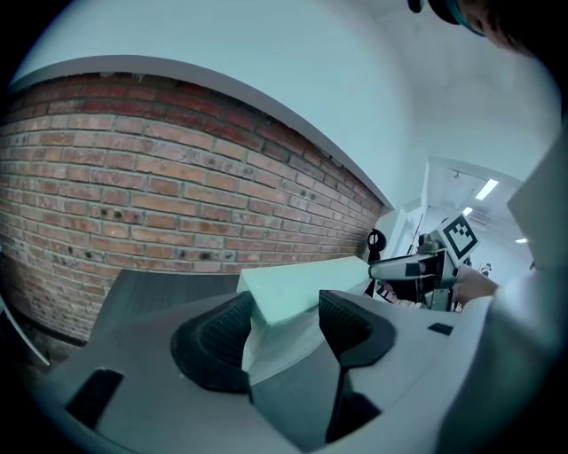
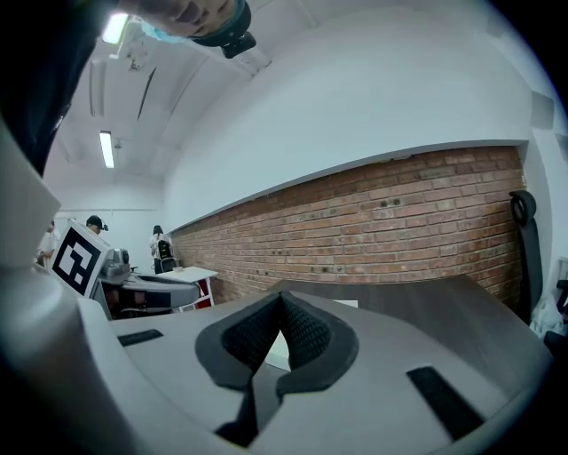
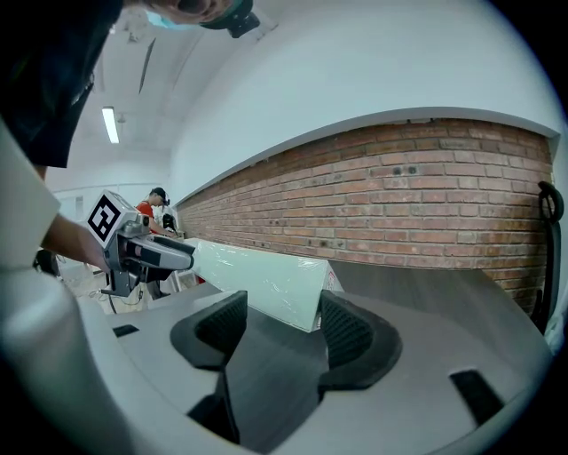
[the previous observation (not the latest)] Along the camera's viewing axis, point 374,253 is 0.651 meters out.
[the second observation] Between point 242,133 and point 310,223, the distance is 0.990 meters.
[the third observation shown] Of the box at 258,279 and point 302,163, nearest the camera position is the box at 258,279.
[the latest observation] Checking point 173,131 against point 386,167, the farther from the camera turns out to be point 173,131.
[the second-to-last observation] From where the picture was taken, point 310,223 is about 0.870 meters away.
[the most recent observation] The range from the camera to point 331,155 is 0.655 meters.
